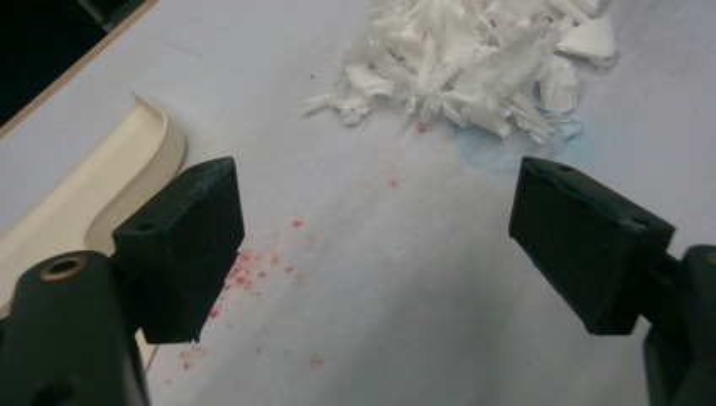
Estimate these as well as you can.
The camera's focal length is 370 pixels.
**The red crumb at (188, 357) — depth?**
148 millimeters

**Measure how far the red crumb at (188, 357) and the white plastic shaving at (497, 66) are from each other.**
180 millimeters

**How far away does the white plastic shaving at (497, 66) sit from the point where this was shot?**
162 millimeters

